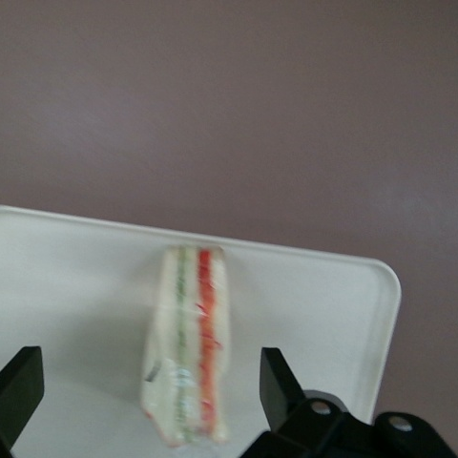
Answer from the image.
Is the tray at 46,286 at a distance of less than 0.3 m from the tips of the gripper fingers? Yep
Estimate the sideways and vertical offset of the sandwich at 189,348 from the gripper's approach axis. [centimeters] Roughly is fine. Right 2 cm / down 4 cm
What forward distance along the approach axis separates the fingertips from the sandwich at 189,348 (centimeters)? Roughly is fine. 8 cm
